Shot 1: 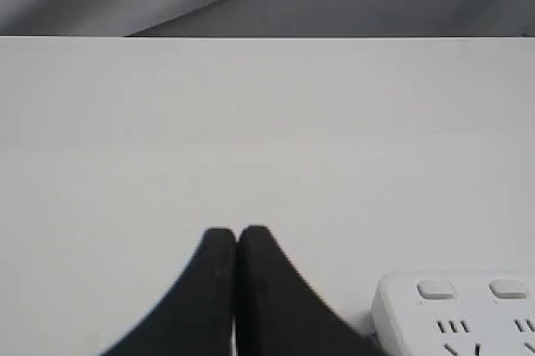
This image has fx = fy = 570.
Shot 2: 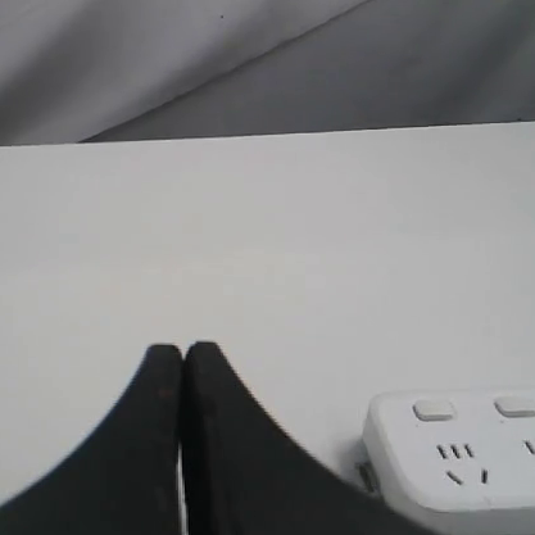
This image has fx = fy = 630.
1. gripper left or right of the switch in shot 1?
left
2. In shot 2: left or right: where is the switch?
right
